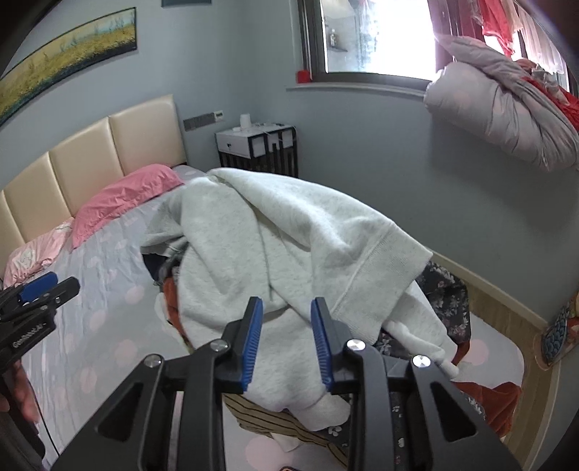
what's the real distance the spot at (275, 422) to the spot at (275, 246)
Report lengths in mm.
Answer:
242 mm
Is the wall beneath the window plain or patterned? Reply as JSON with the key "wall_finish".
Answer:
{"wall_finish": "plain"}
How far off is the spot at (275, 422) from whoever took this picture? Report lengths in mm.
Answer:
230 mm
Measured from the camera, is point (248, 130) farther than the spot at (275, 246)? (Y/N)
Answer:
Y
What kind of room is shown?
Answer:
A bedroom
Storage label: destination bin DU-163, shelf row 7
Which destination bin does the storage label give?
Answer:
Bin DU-163
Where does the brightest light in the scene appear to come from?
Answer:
The brightest light comes from the window.
